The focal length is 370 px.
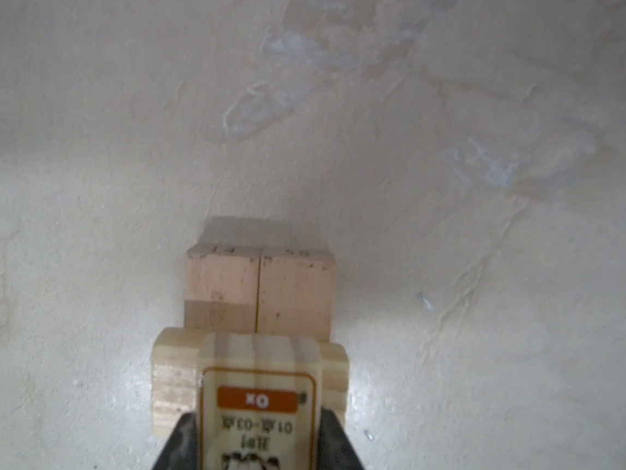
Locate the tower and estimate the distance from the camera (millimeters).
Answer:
(260,291), 120 millimeters

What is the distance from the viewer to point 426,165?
0.429 ft

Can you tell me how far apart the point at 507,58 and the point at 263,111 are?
0.079 m

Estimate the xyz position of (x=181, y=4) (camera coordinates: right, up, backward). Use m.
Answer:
(-0.045, 0.073, -0.117)

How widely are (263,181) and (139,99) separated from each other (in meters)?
0.051

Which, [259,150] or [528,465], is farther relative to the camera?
[528,465]

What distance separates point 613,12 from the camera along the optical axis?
12.7 centimetres

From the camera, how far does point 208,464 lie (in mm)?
82

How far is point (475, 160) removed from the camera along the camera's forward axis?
132mm

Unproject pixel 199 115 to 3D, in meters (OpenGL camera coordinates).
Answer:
(-0.040, 0.039, -0.123)

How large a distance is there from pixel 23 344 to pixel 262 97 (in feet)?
0.430

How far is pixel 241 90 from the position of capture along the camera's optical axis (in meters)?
0.123

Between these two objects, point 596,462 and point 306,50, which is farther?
point 596,462

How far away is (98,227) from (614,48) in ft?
0.587

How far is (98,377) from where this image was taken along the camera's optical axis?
137 mm

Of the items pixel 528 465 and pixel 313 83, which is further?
pixel 528 465

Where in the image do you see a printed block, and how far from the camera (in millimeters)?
[260, 451], 83 millimeters

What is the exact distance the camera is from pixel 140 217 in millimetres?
128

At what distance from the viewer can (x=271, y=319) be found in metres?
0.122
